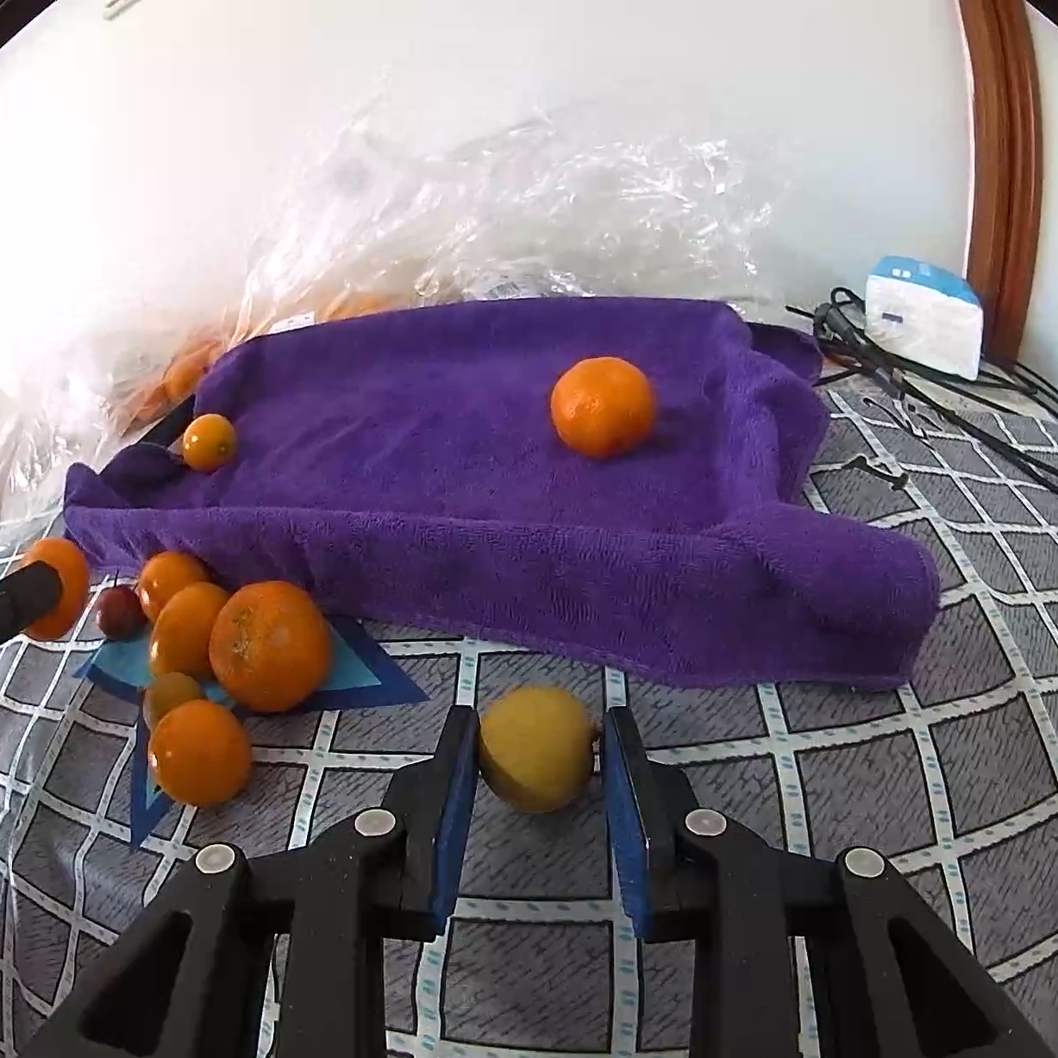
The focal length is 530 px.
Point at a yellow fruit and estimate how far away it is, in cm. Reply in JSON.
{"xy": [535, 748], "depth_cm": 10.1}
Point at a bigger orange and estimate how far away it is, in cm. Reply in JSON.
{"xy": [604, 406], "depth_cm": 19.0}
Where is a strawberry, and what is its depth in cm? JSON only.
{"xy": [120, 610], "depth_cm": 17.2}
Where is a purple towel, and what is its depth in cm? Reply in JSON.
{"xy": [461, 483], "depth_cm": 21.1}
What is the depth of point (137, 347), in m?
0.34
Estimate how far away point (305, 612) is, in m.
0.15
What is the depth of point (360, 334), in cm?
30.6
